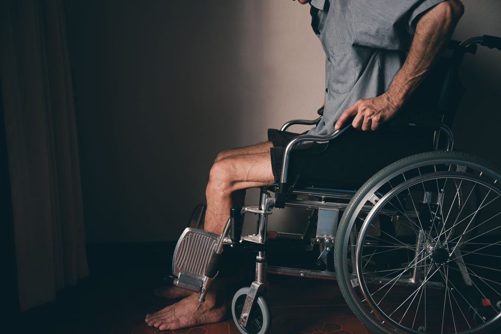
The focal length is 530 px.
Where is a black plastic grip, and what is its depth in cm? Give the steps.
Pixel: (235, 225)
Edge pixels: (234, 245), (236, 206)
Apparent size = √((236 - 234)² + (245 - 206)²) = 39 px
True size ≈ 11.3 cm
Depth = focal length × true size / apparent size = 530 × 11.3 / 39 = 153.6 cm
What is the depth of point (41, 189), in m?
1.732
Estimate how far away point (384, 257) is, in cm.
184.1
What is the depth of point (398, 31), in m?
1.468
